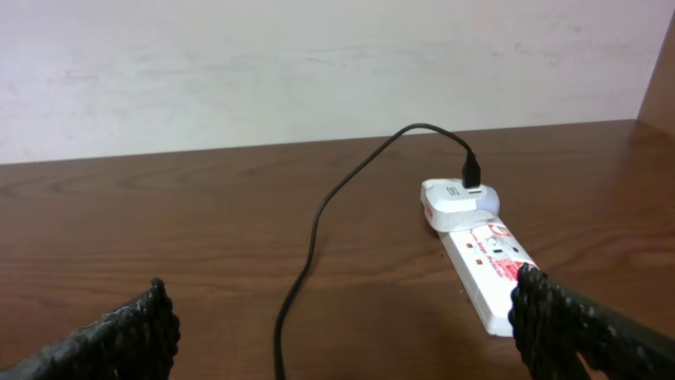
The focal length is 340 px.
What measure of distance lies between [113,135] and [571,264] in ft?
2.278

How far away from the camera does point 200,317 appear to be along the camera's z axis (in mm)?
300

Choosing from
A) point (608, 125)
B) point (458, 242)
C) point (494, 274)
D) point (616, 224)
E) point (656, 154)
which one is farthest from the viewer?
point (608, 125)

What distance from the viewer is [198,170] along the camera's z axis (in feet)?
1.801

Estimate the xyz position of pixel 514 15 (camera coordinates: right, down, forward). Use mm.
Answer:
(279, -268, 525)

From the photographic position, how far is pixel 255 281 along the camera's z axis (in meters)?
0.333

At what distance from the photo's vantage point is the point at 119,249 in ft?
1.276

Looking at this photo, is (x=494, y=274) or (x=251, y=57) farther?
(x=251, y=57)

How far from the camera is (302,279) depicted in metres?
0.330

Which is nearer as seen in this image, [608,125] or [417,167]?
[417,167]

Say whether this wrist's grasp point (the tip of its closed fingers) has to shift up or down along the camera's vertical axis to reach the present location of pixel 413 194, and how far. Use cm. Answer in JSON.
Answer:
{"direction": "up", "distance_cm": 2.6}

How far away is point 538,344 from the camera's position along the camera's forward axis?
7.8cm

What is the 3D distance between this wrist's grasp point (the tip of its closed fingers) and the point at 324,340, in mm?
198

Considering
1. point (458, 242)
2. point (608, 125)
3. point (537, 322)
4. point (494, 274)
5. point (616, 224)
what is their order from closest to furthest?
point (537, 322)
point (494, 274)
point (458, 242)
point (616, 224)
point (608, 125)

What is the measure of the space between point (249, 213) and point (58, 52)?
1.356 ft

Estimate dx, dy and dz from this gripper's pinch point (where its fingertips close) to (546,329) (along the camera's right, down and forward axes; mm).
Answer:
(48, -3, -18)

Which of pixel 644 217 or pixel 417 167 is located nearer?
pixel 644 217

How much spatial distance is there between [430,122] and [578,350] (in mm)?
581

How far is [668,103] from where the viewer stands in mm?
554

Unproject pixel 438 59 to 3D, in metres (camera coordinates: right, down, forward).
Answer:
(0.169, -0.209, 0.556)

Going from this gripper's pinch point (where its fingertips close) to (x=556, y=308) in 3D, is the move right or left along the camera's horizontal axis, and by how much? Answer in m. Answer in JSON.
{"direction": "right", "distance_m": 0.051}

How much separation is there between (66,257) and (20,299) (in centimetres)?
6.0

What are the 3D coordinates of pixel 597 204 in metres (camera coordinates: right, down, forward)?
(0.314, 0.019, 0.404)

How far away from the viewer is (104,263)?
1.216 feet

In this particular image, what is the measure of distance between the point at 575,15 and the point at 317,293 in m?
0.576

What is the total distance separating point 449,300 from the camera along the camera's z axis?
29.8 centimetres

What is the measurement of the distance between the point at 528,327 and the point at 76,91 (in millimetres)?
698
